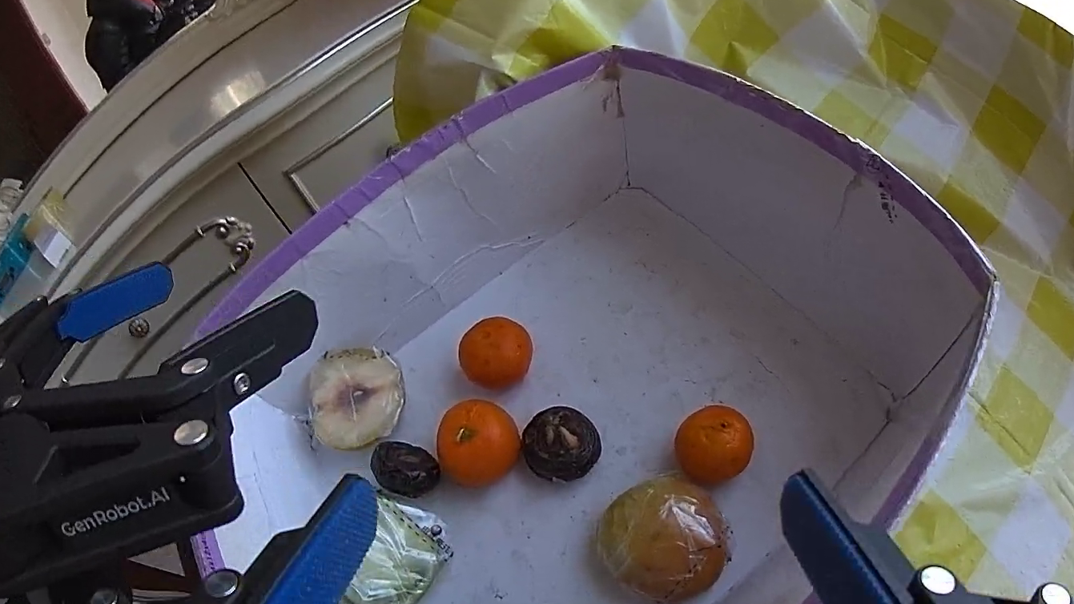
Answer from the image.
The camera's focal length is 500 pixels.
Input: If you average the pixel positions of the orange fruit near [713, 440] and the larger orange-brown fruit near [477, 440], is the result to the left or right of the larger orange-brown fruit near [477, 440]?
Output: Right.
Input: Is the list [the larger orange-brown fruit near [477, 440], the orange fruit near [713, 440]] already sorted by image x from largest to smallest, with x growing rightward?
Output: No.
